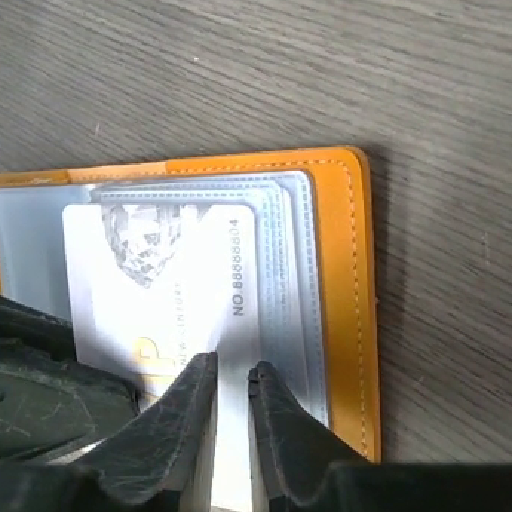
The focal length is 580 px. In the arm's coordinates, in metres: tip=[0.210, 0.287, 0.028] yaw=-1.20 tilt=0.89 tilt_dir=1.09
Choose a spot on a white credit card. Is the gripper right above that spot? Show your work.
White credit card: at (161, 275)
Where the gripper would land: (243, 365)
Gap right in the picture ≈ -0.024 m
Gap up in the picture ≈ 0.022 m
Picture right, in the arm's axes = (cos(yaw), sin(yaw)) = (cos(-1.20), sin(-1.20)) = (0.362, -0.932)
Picture up, in the arm's axes = (-sin(yaw), cos(yaw)) = (0.932, 0.362)
Move = gap right × picture right + gap up × picture up = -0.024 × (0.362, -0.932) + 0.022 × (0.932, 0.362) = (0.012, 0.030) m
New position = tip + move = (0.210, 0.287) + (0.012, 0.030) = (0.222, 0.317) m
Distance to move = √(0.012² + 0.030²) = 0.032 m
Lined up (within 0.02 m)? 0.032 ≥ 0.02, so no
